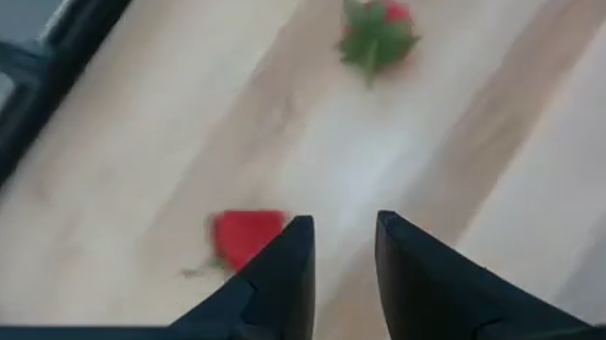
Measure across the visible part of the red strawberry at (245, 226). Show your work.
Actual span ≈ 3.1 cm
Endpoints: (217, 253), (264, 209)
Span in pixels = √((264 - 217)² + (253 - 209)²) = 64 px
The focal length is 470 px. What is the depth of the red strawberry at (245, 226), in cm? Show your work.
Depth = focal length · actual span / span in pixels = 470 · 3.1 / 64 = 22.8 cm
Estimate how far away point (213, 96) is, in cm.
25.2
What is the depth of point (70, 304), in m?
0.253
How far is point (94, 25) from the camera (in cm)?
27.1
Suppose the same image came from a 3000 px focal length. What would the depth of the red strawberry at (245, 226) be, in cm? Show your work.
Depth = focal length · actual span / span in pixels = 3000 · 3.1 / 64 = 145.3 cm
